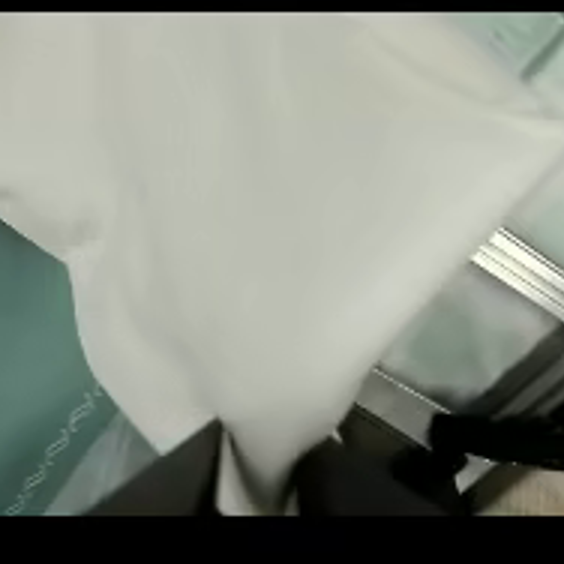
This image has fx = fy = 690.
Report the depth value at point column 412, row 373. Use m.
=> ~0.494 m
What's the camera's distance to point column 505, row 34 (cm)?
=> ~36.8 cm
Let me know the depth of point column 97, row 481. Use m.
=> ~0.482 m
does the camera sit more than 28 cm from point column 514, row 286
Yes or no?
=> yes
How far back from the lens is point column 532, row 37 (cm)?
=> ~36.9 cm
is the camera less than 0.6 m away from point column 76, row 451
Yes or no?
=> yes
